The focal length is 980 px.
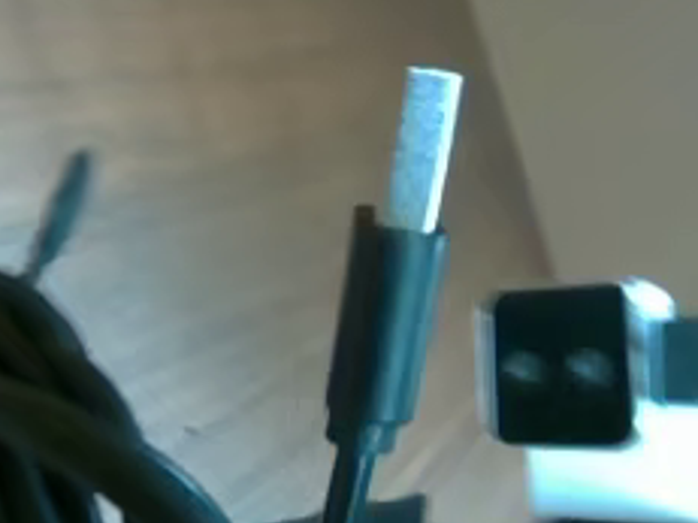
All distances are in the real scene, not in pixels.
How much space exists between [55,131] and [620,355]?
0.946 ft

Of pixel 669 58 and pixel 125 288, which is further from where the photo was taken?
pixel 669 58

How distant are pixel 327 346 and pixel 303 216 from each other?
7.9 cm

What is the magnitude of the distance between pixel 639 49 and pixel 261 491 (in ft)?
1.902

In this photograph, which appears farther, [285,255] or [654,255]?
[654,255]

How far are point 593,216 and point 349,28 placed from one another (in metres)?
0.359

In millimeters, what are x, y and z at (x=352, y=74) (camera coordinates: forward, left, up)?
(680, -2, 128)

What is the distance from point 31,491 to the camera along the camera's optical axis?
0.321 ft

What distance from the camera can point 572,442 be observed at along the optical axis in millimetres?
234

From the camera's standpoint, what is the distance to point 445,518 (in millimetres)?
659

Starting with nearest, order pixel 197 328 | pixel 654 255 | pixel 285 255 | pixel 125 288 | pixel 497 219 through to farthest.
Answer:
pixel 125 288
pixel 197 328
pixel 285 255
pixel 497 219
pixel 654 255

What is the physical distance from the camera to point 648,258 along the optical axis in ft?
3.046

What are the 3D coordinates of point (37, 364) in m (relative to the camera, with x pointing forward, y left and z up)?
(0.104, 0.033, -0.011)

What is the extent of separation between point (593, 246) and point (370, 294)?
87.8cm

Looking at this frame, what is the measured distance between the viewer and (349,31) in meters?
0.693

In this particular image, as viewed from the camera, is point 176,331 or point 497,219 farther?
point 497,219

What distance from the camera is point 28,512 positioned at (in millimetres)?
97

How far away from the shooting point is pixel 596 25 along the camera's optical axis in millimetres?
898

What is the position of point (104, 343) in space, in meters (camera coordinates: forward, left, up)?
(0.427, 0.107, -0.036)

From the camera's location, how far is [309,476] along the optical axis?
1.757ft

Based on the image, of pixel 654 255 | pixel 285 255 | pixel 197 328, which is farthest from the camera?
pixel 654 255

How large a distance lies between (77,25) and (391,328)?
0.397 meters

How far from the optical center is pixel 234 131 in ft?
1.794
